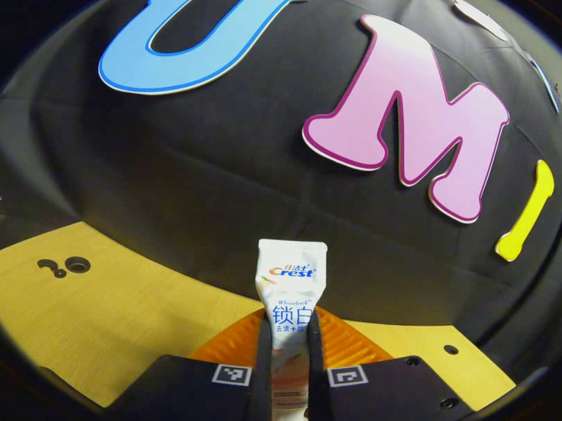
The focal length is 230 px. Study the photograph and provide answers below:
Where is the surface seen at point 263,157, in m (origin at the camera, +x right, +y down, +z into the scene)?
(-0.023, -0.075, 0.268)

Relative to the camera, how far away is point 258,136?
0.847 ft

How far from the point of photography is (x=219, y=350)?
8.0 centimetres

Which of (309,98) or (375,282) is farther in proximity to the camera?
(375,282)

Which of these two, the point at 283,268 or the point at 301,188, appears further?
the point at 301,188

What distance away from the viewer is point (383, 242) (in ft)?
0.998

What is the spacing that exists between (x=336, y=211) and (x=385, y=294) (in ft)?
0.702

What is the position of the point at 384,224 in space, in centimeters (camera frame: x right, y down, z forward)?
(14.9, 2.3, 29.4)

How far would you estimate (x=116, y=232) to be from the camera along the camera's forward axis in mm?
343

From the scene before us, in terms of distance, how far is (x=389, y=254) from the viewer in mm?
310

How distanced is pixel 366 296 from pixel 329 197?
0.223m

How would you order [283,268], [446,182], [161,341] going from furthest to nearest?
[446,182]
[161,341]
[283,268]

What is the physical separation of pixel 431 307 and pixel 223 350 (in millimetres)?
491

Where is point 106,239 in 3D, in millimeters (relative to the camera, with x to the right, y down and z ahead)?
(-365, 67, 351)

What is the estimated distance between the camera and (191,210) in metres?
0.303

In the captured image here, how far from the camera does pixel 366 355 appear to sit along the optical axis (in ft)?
0.242

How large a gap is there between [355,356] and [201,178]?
0.279 meters

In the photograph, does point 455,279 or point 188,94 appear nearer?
point 188,94

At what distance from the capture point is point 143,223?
0.324 m

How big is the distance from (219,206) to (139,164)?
5.81 inches

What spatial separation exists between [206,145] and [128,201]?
7.13 inches

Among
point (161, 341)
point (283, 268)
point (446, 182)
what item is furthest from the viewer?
point (446, 182)

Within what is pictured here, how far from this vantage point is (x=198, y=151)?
0.268 meters
